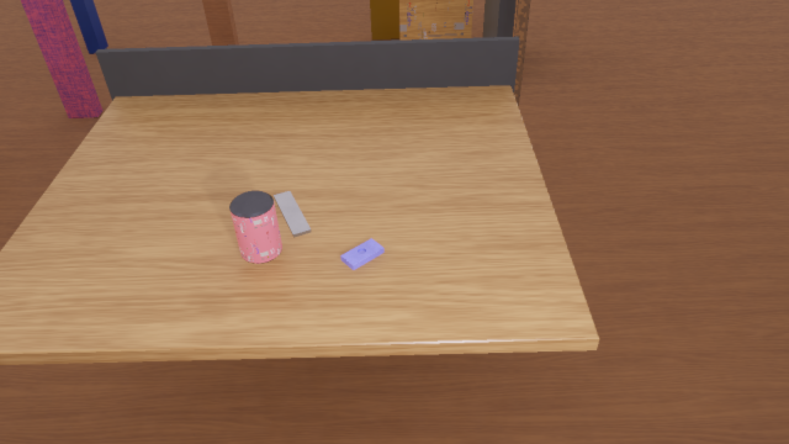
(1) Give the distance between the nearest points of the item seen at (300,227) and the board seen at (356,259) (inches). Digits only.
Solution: 3.9
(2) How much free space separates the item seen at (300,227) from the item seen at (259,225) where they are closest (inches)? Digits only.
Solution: 1.1
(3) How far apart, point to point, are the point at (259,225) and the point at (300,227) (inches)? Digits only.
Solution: 5.1
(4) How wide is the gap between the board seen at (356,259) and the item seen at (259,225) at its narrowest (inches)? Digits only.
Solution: 4.3
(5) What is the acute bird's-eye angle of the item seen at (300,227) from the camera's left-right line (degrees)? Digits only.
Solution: 66
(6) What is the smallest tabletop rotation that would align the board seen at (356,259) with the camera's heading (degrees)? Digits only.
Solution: 51
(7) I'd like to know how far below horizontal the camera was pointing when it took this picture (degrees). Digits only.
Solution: 39
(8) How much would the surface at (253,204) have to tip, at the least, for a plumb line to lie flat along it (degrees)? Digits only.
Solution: 90
